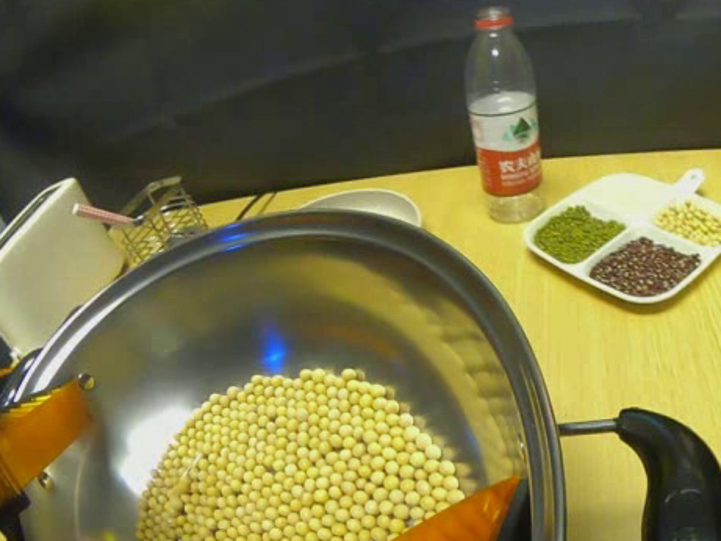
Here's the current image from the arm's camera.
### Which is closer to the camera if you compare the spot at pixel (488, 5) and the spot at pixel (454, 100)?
The spot at pixel (488, 5)

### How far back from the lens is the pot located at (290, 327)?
253 mm

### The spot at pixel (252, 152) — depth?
702 mm

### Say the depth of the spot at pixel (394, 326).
212 mm

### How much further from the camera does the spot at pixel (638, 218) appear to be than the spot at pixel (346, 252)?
173 mm

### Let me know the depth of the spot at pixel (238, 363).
265 mm

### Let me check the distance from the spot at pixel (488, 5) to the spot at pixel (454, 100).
136 mm

